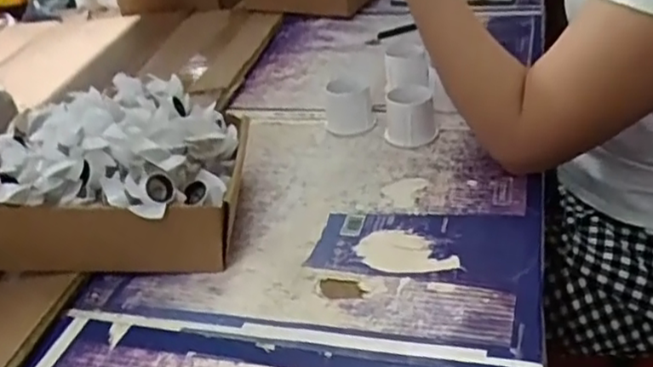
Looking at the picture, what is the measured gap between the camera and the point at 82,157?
52.6 centimetres

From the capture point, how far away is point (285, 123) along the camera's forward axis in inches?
30.98

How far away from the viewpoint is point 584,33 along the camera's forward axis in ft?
1.68

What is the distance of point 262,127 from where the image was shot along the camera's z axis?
2.560ft

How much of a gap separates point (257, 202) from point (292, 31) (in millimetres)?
468

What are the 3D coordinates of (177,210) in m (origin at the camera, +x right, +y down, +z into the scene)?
(-0.115, 0.021, 0.499)

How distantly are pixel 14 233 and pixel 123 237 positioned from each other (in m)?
0.09

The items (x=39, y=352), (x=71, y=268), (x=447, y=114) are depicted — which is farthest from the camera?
(x=447, y=114)

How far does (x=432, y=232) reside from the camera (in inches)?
22.19

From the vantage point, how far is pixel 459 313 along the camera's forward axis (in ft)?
1.54

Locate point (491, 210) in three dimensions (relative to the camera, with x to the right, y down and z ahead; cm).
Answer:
(14.9, 2.5, 57.6)

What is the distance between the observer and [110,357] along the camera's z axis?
0.47m

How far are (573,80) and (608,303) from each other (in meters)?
0.28

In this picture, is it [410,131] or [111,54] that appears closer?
[410,131]

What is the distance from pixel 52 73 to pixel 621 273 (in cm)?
87.0

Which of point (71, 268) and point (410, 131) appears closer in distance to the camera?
point (71, 268)

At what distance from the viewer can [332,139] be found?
2.394 ft

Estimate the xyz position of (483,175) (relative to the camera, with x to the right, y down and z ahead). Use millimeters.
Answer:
(153, -7, 625)

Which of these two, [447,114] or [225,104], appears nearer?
[447,114]

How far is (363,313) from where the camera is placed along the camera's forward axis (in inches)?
18.95

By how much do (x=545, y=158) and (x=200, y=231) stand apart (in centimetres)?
33.1

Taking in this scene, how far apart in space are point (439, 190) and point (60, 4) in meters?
1.00

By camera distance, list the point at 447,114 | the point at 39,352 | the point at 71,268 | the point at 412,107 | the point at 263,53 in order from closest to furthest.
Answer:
1. the point at 39,352
2. the point at 71,268
3. the point at 412,107
4. the point at 447,114
5. the point at 263,53
